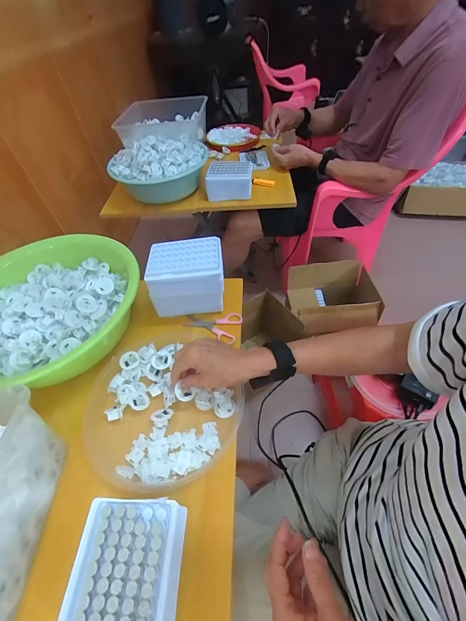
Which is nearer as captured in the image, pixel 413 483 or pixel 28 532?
pixel 413 483

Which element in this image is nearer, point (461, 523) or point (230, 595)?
point (461, 523)

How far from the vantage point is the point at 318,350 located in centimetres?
37.1

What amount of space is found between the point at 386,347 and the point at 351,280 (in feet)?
2.37

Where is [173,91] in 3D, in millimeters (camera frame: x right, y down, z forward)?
(-294, -1074, 1354)

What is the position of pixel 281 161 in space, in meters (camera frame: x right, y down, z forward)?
(0.155, -0.475, 0.879)

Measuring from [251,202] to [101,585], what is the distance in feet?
2.66

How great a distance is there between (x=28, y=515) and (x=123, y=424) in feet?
0.46

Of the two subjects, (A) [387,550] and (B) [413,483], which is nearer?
(B) [413,483]

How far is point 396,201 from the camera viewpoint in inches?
53.42

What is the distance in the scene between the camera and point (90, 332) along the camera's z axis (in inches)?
18.45

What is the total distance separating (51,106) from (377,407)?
1.37m

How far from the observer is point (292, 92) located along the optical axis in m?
1.43

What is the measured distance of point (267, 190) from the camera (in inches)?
32.69

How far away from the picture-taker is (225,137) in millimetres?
1004

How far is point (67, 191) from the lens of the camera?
1031 mm

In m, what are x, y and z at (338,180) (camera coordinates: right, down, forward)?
(0.306, -0.379, 0.804)

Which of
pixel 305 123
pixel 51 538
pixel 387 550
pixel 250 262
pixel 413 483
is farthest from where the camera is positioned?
pixel 250 262

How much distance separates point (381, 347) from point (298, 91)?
1.60m

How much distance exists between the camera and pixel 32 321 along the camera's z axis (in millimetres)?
465

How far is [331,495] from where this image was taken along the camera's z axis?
1.344 feet

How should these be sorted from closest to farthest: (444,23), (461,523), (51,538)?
(461,523), (51,538), (444,23)

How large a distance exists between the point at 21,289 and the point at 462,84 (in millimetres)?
1184
